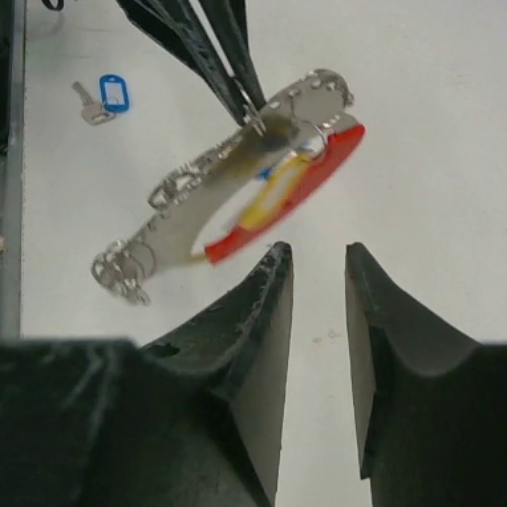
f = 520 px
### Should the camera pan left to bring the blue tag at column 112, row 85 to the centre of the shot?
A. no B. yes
B

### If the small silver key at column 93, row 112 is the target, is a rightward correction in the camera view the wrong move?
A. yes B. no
A

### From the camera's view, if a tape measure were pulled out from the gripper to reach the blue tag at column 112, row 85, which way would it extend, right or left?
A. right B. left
B

